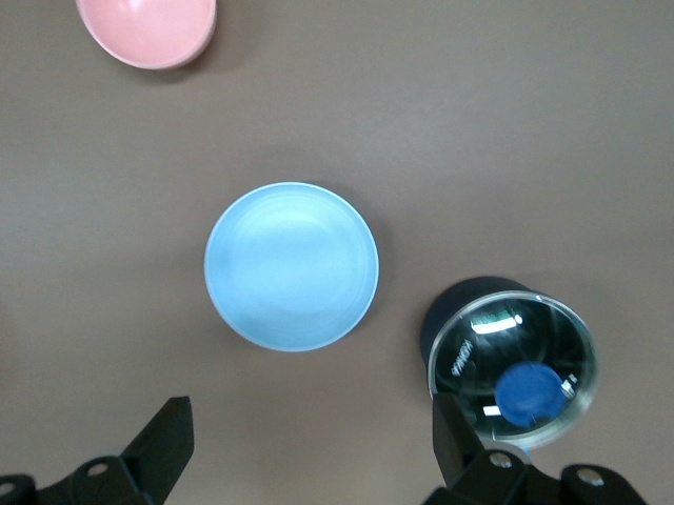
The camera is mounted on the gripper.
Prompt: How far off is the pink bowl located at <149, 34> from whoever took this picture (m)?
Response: 0.441 m

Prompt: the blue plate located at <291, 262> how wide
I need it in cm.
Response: 19.9 cm

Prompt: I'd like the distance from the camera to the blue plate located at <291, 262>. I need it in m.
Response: 0.489 m

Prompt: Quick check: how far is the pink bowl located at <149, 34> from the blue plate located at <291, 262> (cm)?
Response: 29.6 cm

